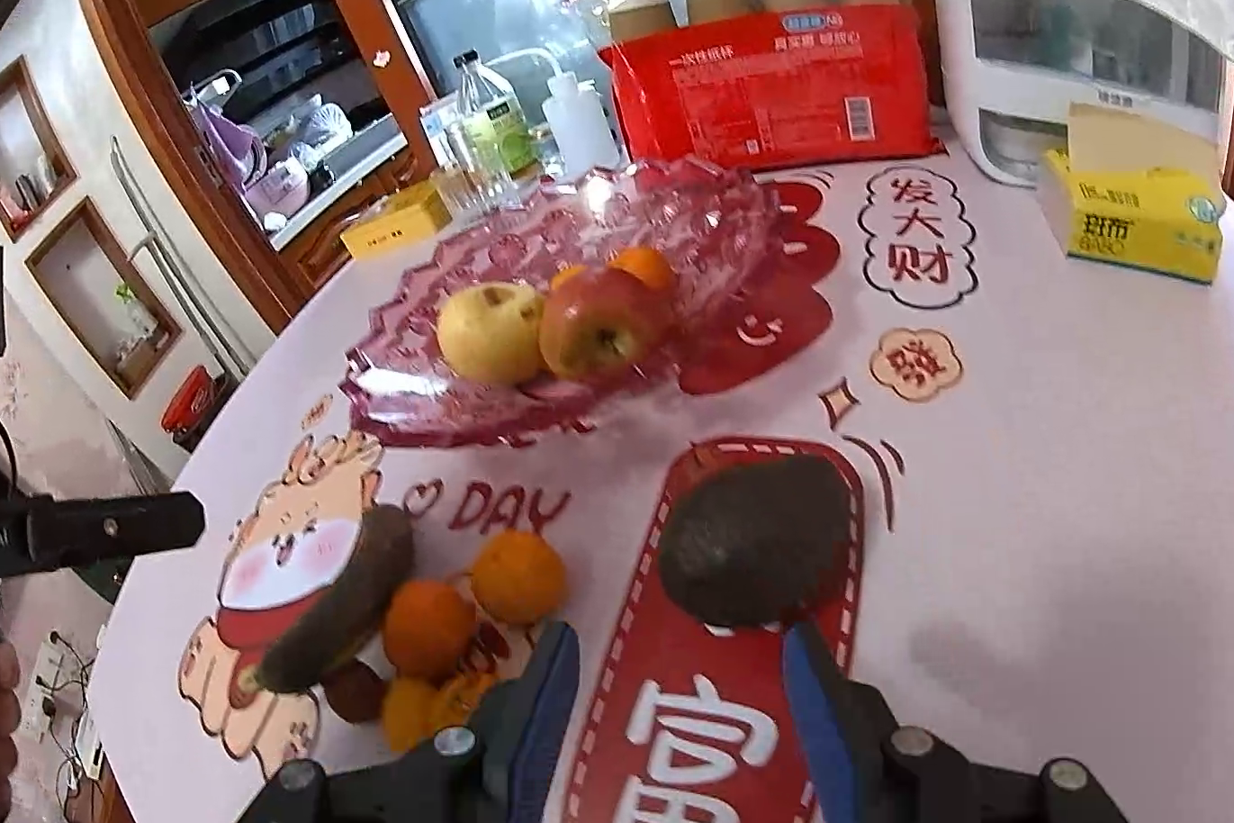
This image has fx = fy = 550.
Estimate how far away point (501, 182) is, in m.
0.520
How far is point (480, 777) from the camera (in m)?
0.073
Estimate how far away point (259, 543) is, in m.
0.331
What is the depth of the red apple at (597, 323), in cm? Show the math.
Physical size ≈ 7.2 cm
Edge pixels: (539, 343), (669, 300)
Size in pixels = sqrt((669 - 539)^2 + (343 - 300)^2) = 137 px
Distance = focal length * physical size / size in pixels = 550 * 7.2 / 137 = 28.9 cm
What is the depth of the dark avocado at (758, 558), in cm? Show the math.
Physical size ≈ 5.6 cm
Edge pixels: (741, 464), (770, 623)
Size in pixels = sqrt((770 - 741)^2 + (623 - 464)^2) = 162 px
Distance = focal length * physical size / size in pixels = 550 * 5.6 / 162 = 19.0 cm
